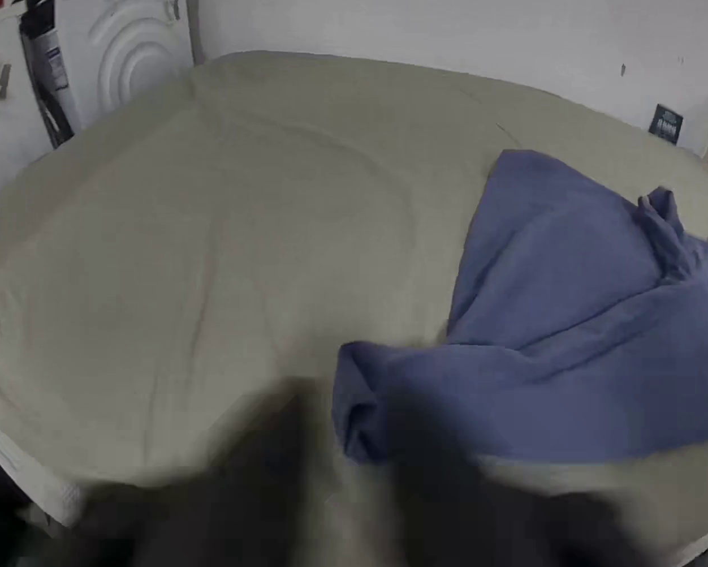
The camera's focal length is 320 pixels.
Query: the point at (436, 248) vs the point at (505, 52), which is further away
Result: Looks like the point at (505, 52).
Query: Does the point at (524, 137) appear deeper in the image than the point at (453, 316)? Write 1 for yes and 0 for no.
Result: 1
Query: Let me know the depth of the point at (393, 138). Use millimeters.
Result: Roughly 412 millimeters from the viewpoint.
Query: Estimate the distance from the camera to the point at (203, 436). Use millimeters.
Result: It's roughly 164 millimeters from the lens.
